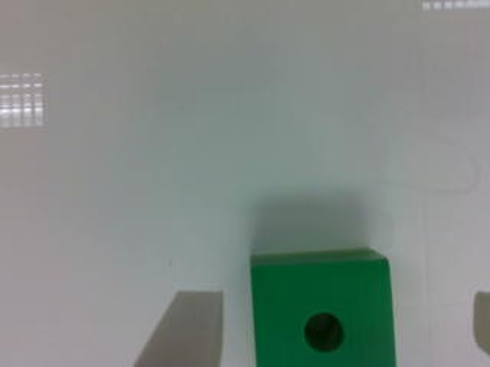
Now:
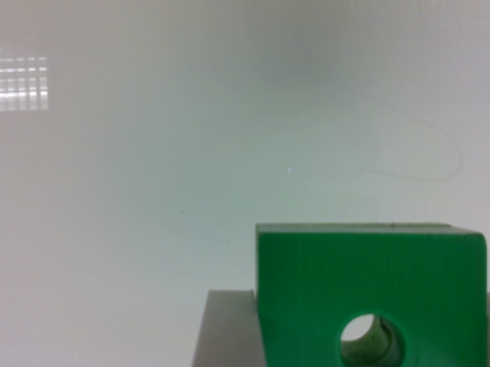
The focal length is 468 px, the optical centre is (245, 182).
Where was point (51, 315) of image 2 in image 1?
out of view
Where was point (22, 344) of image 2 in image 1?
out of view
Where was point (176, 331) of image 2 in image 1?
out of view
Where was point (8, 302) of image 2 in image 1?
out of view
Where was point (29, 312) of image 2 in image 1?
out of view
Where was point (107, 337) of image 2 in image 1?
out of view
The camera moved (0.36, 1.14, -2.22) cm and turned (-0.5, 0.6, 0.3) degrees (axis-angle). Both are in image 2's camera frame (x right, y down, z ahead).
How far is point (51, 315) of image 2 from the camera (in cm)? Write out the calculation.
In image 1: out of view, so can't triangulate
Depth by eye: about 26.2 cm
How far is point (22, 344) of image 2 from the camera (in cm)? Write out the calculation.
In image 1: out of view, so can't triangulate
Depth by eye: about 26.3 cm
